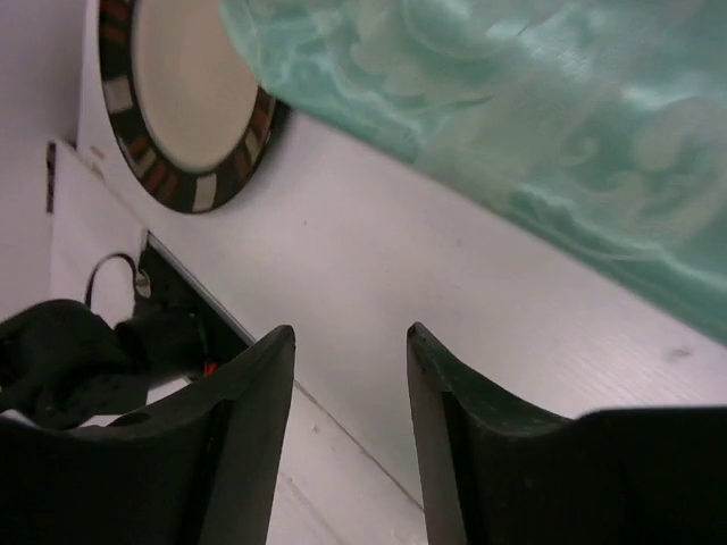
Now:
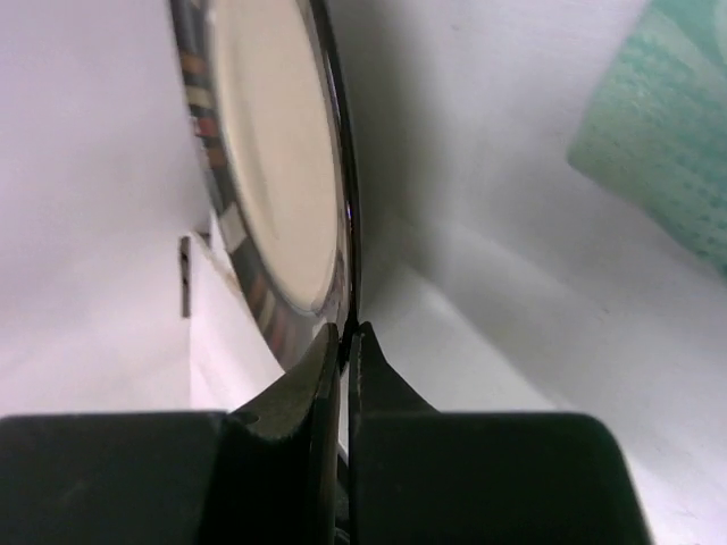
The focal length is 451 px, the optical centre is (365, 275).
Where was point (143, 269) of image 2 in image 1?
[12, 164]
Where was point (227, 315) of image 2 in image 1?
[91, 198]
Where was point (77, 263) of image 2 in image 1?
out of view
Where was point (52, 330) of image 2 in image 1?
out of view
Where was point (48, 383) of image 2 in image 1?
out of view
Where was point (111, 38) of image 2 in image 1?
out of view
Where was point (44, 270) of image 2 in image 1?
out of view
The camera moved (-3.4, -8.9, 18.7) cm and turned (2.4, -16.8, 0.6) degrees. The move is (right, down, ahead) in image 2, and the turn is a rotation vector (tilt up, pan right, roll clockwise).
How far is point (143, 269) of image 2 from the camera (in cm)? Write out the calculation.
Match in image 1: (12, 164)
Lens distortion: small
Without the rotation = (12, 164) rotated by (-2.4, 16.8, -0.6) degrees = (191, 202)
Disparity in y = 202 − 269 = -67 px
Pixels from centre = 202 − 275 = -73 px
Depth = (focal length × move down − pixels from centre × move ahead) / disparity = (451 × (-8.9) − (-73) × 18.7) / (-67) = (-4013.9 − (-1365.1)) / (-67) = -2648.8 / (-67) = 39.5 cm
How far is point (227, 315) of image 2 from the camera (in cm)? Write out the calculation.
Match in image 1: (91, 198)
Lens distortion: small
Without the rotation = (91, 198) rotated by (-2.4, 16.8, -0.6) degrees = (249, 227)
Disparity in y = 227 − 315 = -88 px
Pixels from centre = 227 − 275 = -48 px
Depth = (focal length × move down − pixels from centre × move ahead) / disparity = (451 × (-8.9) − (-48) × 18.7) / (-88) = (-4013.9 − (-897.6)) / (-88) = -3116.3 / (-88) = 35.4 cm
